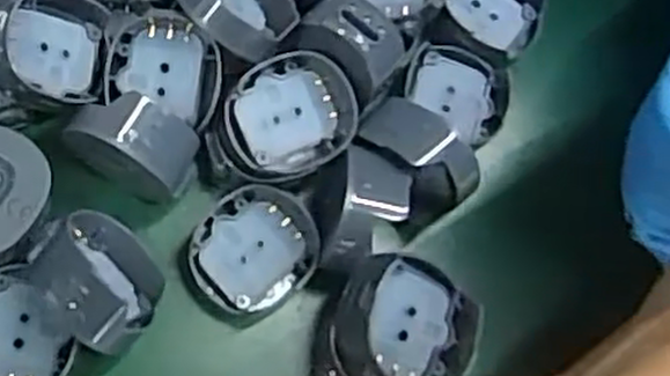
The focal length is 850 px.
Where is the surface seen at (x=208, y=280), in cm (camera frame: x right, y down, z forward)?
(-2.8, 2.0, 18.8)

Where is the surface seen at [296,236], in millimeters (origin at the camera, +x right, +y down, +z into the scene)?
(-9, 11, 195)

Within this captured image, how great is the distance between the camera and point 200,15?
179 millimetres

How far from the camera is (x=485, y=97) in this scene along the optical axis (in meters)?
0.216

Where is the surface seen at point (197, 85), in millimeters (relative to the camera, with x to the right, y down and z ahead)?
(-30, -23, 187)

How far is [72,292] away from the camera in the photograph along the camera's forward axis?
0.528 feet

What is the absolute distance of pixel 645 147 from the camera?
17.8 centimetres

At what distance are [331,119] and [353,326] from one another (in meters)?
0.045

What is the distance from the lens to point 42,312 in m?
0.176

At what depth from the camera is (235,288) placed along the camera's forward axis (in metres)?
0.188

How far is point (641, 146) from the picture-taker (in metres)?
0.180

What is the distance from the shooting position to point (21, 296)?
0.176 metres

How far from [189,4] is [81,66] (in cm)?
2.8

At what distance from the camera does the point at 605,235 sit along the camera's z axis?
0.732 ft
